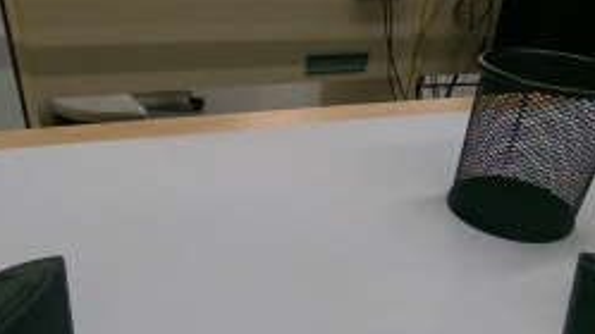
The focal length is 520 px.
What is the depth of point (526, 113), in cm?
28.8
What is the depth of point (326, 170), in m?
0.40
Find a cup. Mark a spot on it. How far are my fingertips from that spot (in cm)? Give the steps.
Where the fingertips would meet: at (308, 277), depth ≈ 11.4 cm
Cup: at (553, 94), depth ≈ 27.6 cm
Ahead = object depth − fingertip depth = 27.6 − 11.4 = 16.2 cm
Right of the fingertips ≈ 14.5 cm
Down from the fingertips ≈ -8.7 cm
Distance = √(ahead² + right² + down²) = √(16.2² + 14.5² + (-8.7)²) = 23.4 cm
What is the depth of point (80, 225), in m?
0.32
